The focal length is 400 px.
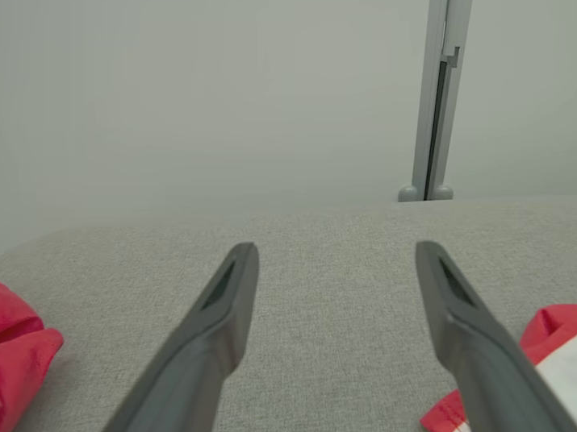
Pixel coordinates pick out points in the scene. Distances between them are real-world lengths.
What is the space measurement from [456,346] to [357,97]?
0.679 metres

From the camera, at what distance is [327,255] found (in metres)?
0.360

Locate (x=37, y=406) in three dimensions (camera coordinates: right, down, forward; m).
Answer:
(-0.149, 0.115, 0.252)

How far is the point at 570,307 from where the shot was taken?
0.222 meters

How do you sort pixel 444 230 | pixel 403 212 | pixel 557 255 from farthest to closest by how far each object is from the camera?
pixel 403 212 > pixel 444 230 > pixel 557 255

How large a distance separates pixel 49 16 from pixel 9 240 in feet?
1.474

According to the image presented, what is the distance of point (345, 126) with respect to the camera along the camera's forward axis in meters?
0.728

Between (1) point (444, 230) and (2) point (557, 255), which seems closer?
(2) point (557, 255)

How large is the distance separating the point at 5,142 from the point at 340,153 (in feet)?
1.956

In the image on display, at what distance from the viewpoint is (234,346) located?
0.277 feet

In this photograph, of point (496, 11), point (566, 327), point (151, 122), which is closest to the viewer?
point (566, 327)

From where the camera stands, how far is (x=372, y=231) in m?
0.394

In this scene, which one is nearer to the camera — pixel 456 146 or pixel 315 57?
pixel 315 57

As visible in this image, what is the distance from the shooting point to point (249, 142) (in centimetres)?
75.0

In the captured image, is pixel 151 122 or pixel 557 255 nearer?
pixel 557 255

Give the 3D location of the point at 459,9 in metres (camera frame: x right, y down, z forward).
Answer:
(0.282, -0.344, 0.625)

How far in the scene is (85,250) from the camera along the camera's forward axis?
0.425 m

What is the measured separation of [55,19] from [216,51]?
0.808 feet

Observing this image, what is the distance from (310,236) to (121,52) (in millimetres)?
497

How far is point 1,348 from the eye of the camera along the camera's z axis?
9.44 inches

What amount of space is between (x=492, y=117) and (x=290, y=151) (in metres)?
0.390

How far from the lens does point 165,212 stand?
80.7 centimetres

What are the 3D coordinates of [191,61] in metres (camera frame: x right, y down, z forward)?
(-0.157, -0.255, 0.686)
